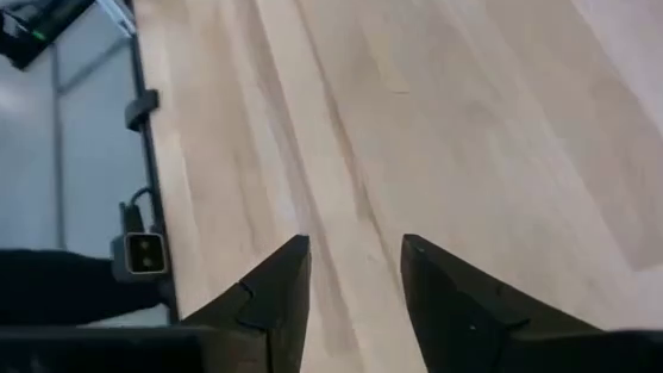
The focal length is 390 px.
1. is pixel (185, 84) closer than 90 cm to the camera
Yep.
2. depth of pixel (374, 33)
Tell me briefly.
Depth: 34.0 cm.
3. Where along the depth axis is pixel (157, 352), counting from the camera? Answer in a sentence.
Its depth is about 3.4 cm.
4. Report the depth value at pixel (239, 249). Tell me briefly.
About 36.7 cm.
